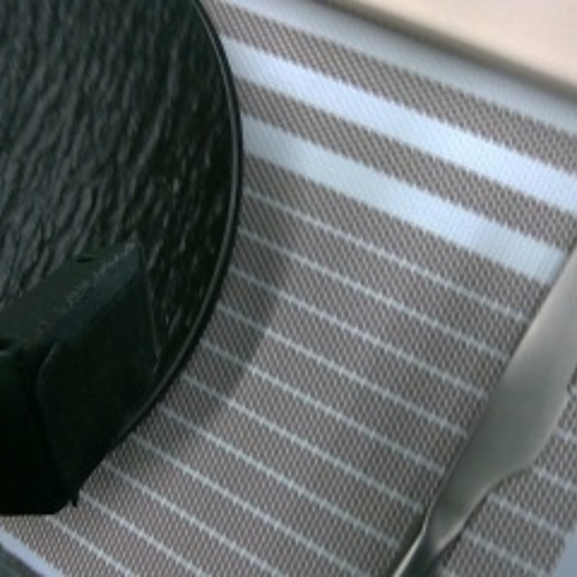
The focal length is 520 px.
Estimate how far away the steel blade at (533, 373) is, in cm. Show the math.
Physical span ≈ 1.9 cm
Endpoints: (509, 360), (568, 393)
Apparent span = √((568 − 509)² + (393 − 360)²) = 68 px
Depth = focal length × physical span / apparent span = 520 × 1.9 / 68 = 14.5 cm
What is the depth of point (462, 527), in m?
0.149
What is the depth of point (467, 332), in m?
0.155
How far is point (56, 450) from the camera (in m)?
0.067
